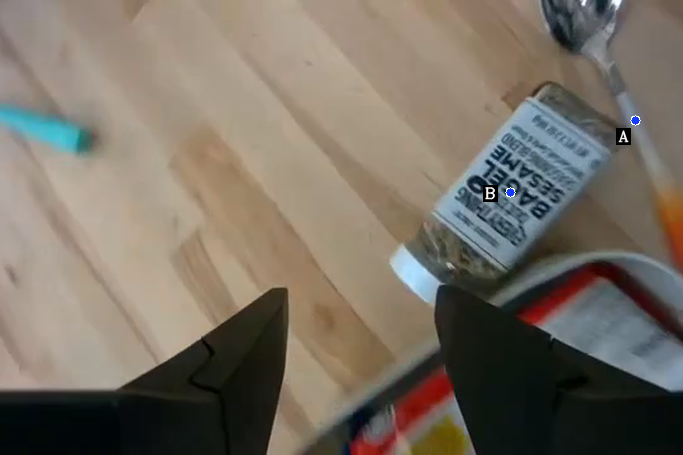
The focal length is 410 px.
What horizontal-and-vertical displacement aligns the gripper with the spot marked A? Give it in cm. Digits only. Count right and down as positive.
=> [13.7, -3.9]
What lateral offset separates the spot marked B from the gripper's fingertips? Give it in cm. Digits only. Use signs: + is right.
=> 6.9
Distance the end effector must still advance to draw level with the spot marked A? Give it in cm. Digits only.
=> 10.4
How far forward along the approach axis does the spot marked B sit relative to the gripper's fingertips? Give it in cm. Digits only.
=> 7.4
